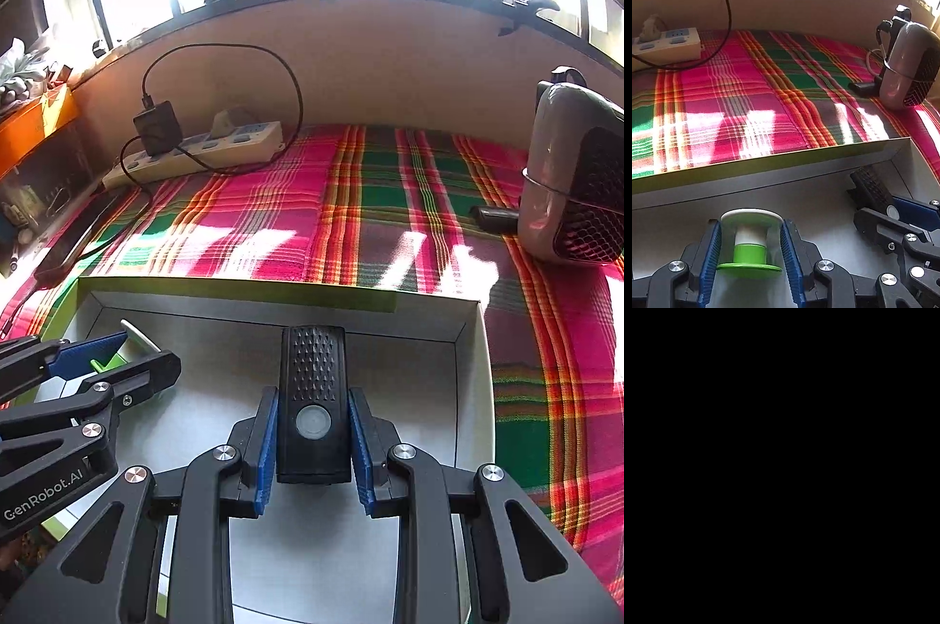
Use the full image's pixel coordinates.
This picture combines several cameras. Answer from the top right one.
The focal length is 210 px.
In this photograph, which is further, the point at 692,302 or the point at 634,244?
the point at 634,244

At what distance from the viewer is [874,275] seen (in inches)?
4.97

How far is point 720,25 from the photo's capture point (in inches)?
12.82

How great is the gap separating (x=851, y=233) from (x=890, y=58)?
0.223m

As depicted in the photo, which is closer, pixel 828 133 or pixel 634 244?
pixel 634 244

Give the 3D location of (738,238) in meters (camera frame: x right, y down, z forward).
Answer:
(-0.023, 0.043, 0.100)

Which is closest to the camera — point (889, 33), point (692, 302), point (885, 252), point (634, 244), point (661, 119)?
point (692, 302)

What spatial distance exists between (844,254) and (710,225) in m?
0.092

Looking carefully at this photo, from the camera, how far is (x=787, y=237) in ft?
0.325

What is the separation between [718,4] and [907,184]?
1.254 ft

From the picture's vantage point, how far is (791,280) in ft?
0.266

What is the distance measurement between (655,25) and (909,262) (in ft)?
1.210

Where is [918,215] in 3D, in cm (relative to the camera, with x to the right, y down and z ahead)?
(10.0, 4.2, 13.1)

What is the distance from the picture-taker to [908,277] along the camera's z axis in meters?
0.074

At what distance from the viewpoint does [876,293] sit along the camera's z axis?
0.211 ft

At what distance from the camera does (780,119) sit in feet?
0.657

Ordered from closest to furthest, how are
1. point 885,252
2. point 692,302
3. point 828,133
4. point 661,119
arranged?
1. point 692,302
2. point 885,252
3. point 661,119
4. point 828,133

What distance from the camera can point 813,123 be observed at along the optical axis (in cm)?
21.0

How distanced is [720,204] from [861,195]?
98 mm

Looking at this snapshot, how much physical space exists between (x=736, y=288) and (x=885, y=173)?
6.38 inches

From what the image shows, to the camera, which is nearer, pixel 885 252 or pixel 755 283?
pixel 755 283

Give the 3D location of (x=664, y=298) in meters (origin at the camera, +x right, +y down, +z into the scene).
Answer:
(-0.038, 0.048, 0.049)

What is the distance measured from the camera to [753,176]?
0.131 metres
